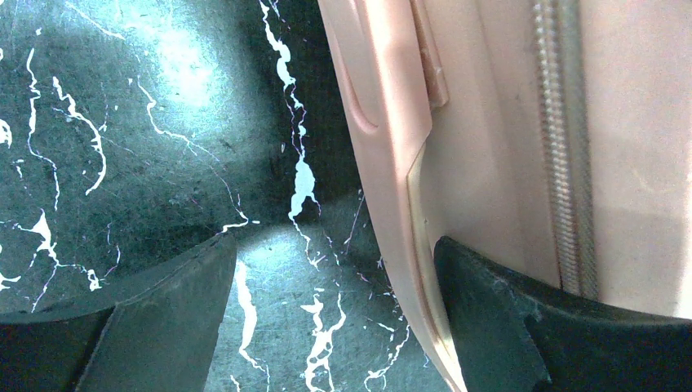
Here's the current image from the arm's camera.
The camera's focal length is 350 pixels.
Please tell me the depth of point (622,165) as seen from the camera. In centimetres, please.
7.3 cm
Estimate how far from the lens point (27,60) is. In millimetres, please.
110 mm
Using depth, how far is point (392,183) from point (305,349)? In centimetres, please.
13.8 cm
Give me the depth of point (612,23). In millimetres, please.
64 mm
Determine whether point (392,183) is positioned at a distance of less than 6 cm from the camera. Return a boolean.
false
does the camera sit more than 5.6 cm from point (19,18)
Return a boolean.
true
